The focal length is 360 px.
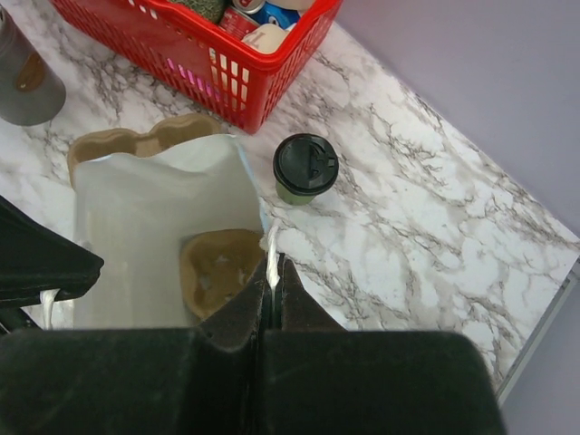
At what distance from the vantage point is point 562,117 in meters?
0.52

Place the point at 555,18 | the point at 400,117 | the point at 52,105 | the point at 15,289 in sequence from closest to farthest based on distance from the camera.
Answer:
the point at 15,289 < the point at 555,18 < the point at 52,105 < the point at 400,117

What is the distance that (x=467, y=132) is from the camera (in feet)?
2.16

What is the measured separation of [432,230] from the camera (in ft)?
1.99

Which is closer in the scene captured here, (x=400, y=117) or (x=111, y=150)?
(x=111, y=150)

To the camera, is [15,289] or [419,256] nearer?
[15,289]

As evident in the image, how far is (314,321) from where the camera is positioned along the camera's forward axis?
83 mm

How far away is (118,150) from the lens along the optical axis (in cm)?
52.4

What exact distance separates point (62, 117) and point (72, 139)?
42 millimetres

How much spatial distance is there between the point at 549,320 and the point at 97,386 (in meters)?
0.75

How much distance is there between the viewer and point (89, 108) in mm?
573

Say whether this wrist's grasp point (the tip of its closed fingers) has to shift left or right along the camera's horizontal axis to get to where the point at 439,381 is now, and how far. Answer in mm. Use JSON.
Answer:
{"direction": "right", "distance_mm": 19}

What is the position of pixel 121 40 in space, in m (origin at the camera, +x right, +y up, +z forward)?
(-0.254, 0.266, 0.524)

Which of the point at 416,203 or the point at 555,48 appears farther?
the point at 416,203

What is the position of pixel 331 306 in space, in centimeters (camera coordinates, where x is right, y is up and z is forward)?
(6.0, -13.5, 55.0)

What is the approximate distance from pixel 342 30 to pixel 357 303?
1.681 feet

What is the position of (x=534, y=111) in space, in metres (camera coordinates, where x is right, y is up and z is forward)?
(0.371, 0.165, 0.540)

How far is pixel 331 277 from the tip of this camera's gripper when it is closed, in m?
0.42

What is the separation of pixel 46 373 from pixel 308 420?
0.078 ft

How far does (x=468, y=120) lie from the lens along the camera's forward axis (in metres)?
0.64

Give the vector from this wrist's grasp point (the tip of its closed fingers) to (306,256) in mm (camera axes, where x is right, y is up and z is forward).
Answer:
(29, -38, 415)

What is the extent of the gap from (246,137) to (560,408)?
0.62 meters

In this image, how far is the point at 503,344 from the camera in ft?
1.88

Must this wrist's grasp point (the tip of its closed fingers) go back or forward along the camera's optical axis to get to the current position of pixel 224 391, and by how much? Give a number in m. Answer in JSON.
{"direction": "back", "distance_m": 0.097}

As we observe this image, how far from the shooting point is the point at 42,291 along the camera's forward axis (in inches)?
4.75

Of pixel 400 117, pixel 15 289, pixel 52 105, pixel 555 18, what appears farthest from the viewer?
pixel 400 117
